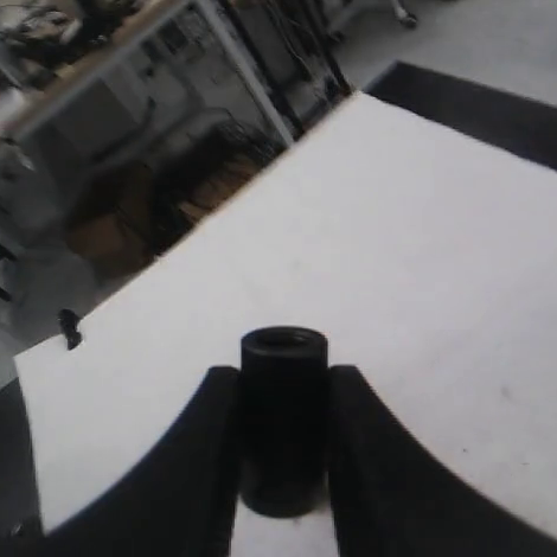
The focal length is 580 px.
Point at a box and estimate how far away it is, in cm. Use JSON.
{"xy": [108, 228], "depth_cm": 204.1}
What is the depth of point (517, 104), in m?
0.647
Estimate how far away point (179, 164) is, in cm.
218.7
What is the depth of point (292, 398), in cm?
10.6
